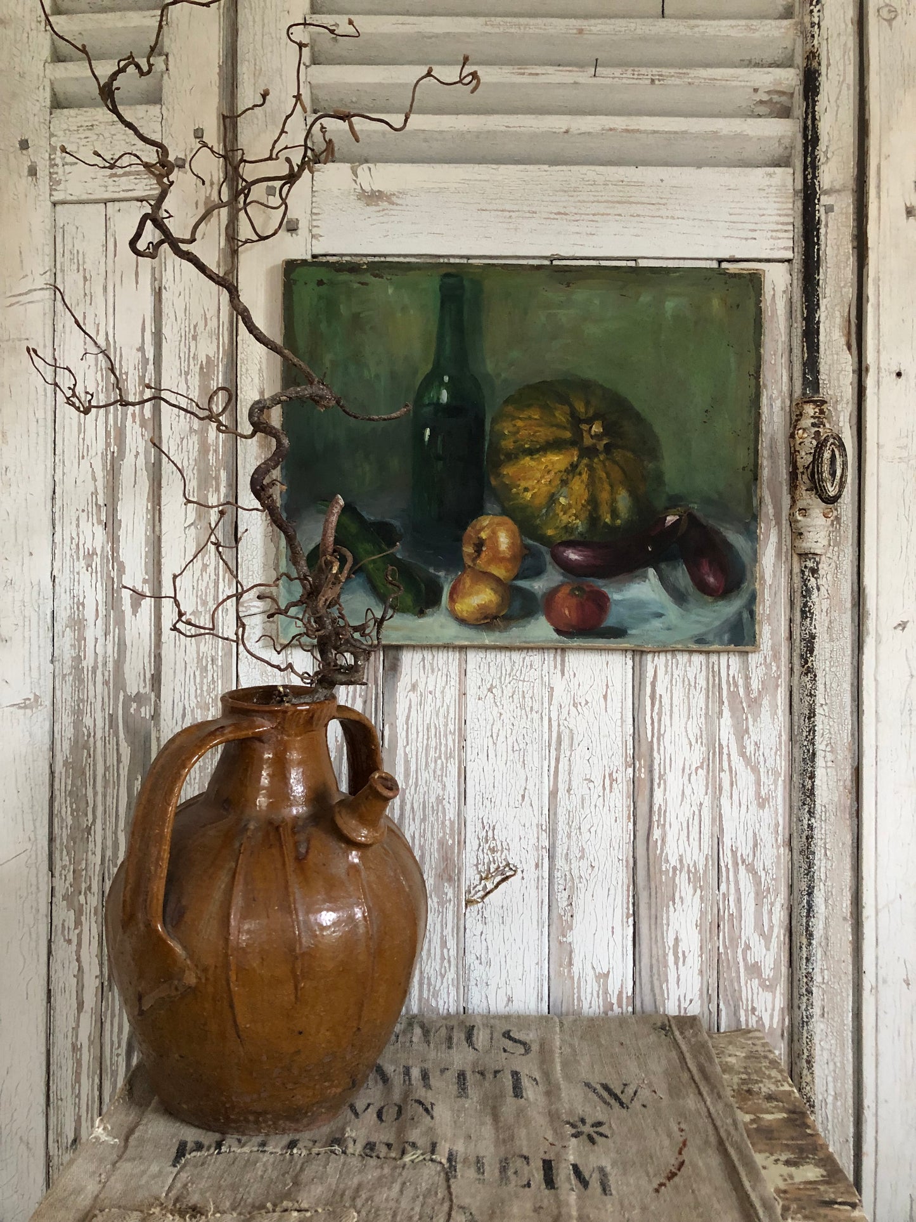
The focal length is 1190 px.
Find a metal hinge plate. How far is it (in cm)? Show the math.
Pixel: (815, 475)
Edges: (814, 555), (817, 396)
Size in pixels = sqrt((817 - 814)^2 + (555 - 396)^2) = 159 px
Physical size: about 15.7 cm
Depth = focal length * physical size / size in pixels = 1190 * 15.7 / 159 = 117.5 cm
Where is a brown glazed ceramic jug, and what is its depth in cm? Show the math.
Pixel: (264, 918)
Edges: (250, 1131), (286, 690)
Size in pixels = sqrt((286 - 250)^2 + (1131 - 690)^2) = 442 px
Physical size: about 35.3 cm
Depth = focal length * physical size / size in pixels = 1190 * 35.3 / 442 = 95.0 cm
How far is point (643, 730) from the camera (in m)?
1.224
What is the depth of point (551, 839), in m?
1.225
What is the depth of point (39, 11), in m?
1.205
